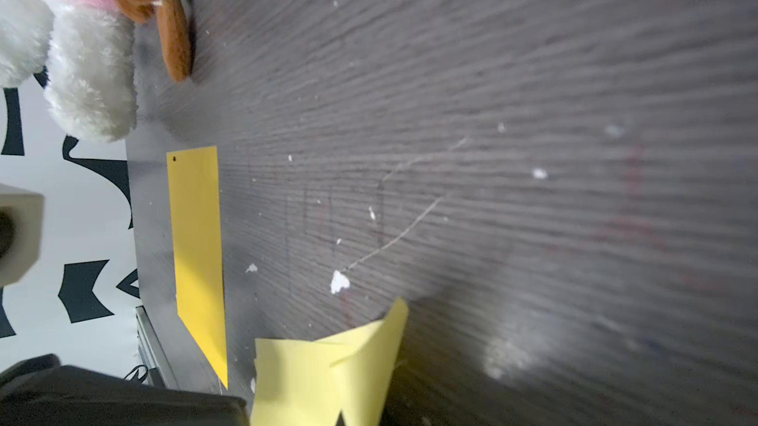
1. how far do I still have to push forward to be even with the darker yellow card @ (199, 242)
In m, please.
approx. 0.145 m
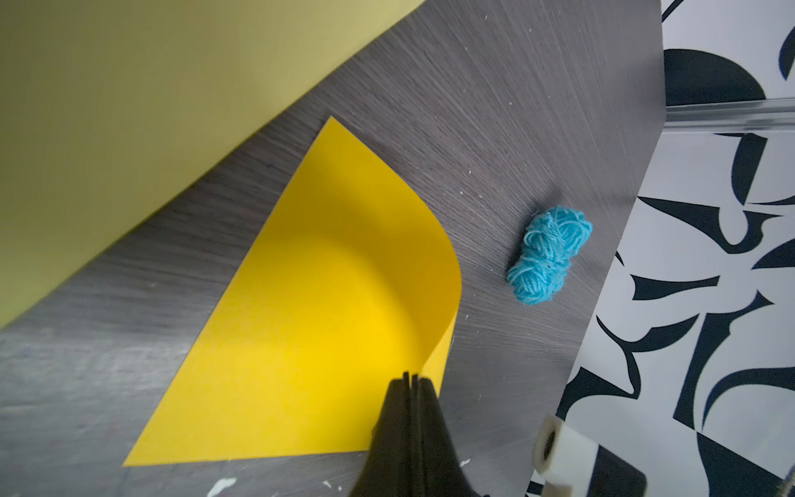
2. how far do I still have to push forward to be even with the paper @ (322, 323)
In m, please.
approx. 0.043 m
